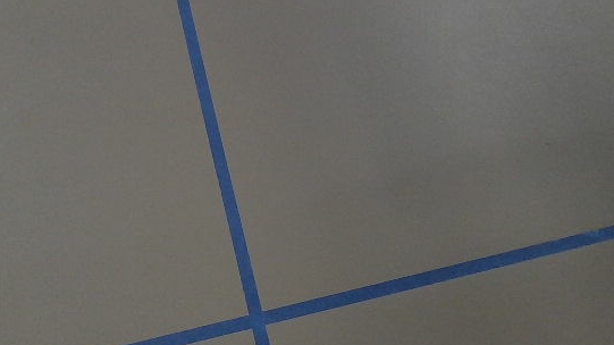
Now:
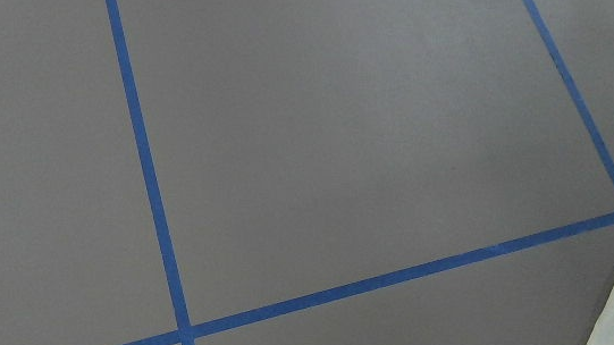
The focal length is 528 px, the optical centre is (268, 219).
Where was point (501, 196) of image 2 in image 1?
[602, 177]
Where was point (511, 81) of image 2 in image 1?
[613, 48]
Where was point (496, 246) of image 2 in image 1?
[596, 232]
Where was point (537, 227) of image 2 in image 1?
out of view
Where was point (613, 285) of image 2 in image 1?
out of view
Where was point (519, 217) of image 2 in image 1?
out of view
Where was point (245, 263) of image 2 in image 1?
[320, 246]
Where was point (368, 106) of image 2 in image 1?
[453, 75]
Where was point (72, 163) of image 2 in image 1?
[136, 137]
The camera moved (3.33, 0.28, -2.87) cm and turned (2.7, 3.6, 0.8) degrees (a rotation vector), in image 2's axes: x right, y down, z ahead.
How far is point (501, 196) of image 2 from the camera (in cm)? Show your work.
Same point in image 1: (602, 177)
Lens distortion: small
Corrected for the turn = (602, 177) rotated by (-2.7, -3.6, -0.8) degrees = (556, 199)
Shift in x = 556 - 501 = 55 px
Pixels from centre = 556 - 268 = 288 px
Depth = (focal length · move right - pixels from centre · move ahead) / shift = (528 · 3.33 - 288 · (-2.87)) / 55 = (1758.24 - (-826.56)) / 55 = 2584.8 / 55 = 47.0 cm
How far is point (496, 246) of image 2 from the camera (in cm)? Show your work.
Same point in image 1: (596, 232)
Lens distortion: small
Corrected for the turn = (596, 232) rotated by (-2.7, -3.6, -0.8) degrees = (553, 252)
Shift in x = 553 - 496 = 57 px
Pixels from centre = 553 - 268 = 285 px
Depth = (focal length · move right - pixels from centre · move ahead) / shift = (528 · 3.33 - 285 · (-2.87)) / 57 = (1758.24 - (-817.95)) / 57 = 2576.19 / 57 = 45.2 cm
